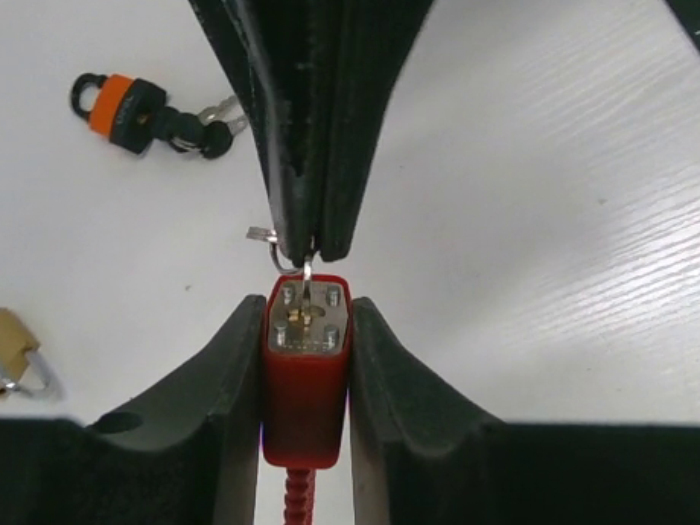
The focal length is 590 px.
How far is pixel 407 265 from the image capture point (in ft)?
1.019

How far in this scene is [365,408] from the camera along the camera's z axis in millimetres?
94

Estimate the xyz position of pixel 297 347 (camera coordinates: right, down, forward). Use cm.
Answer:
(-1.0, 1.7, 11.8)

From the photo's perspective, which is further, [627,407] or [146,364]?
[146,364]

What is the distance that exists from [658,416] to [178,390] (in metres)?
0.241

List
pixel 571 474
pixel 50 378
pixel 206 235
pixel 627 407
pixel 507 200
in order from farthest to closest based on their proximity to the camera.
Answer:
pixel 50 378 > pixel 206 235 > pixel 507 200 > pixel 627 407 > pixel 571 474

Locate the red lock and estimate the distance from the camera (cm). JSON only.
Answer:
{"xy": [308, 394], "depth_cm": 12.0}

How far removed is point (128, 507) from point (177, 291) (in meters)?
0.320

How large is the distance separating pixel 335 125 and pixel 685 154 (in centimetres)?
23.8

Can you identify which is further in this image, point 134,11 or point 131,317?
point 134,11

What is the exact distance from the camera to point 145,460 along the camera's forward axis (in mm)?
44

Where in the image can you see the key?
(306, 276)

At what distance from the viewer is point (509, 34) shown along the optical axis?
30.6 centimetres

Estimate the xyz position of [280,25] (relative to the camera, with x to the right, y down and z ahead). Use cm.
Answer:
(-0.9, -3.2, 7.9)

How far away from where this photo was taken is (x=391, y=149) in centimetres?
32.1

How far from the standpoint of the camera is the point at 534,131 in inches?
11.66

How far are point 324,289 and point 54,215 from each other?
33.9 cm

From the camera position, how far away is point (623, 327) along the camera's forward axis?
0.895 feet

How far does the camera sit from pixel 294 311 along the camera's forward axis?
0.124 m
